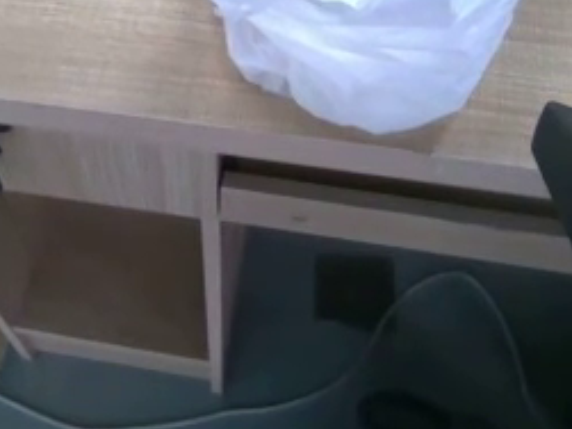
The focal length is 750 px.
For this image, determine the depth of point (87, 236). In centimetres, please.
Roughly 94.6 cm.
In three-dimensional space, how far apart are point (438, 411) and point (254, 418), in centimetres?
That's roughly 23.0 cm.
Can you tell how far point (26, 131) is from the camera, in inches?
Point (26, 131) sits about 16.5 in away.
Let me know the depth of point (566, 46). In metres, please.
Roughly 0.443 m from the viewpoint.
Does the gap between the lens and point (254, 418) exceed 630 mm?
yep
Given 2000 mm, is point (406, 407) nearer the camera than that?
yep
